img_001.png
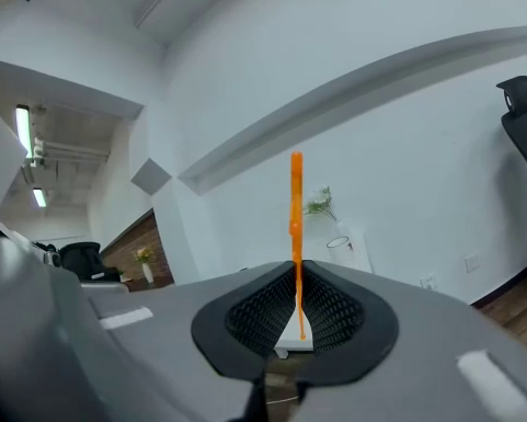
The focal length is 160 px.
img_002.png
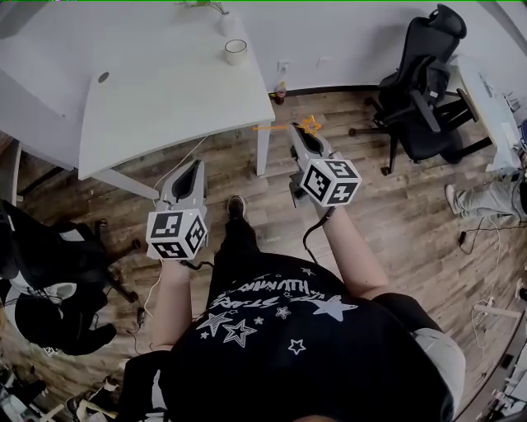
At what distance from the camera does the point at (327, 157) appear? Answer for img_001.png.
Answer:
0.752 m
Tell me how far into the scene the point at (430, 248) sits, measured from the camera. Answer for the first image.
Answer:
0.553 m
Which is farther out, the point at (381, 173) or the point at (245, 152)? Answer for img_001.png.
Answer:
the point at (245, 152)
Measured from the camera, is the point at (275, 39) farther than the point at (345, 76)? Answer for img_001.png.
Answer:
yes
